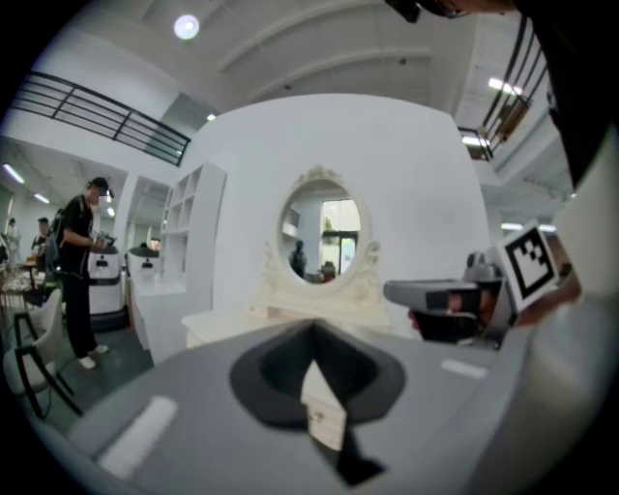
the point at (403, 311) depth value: 57 cm.
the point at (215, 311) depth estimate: 66 cm.
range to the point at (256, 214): 98 cm.
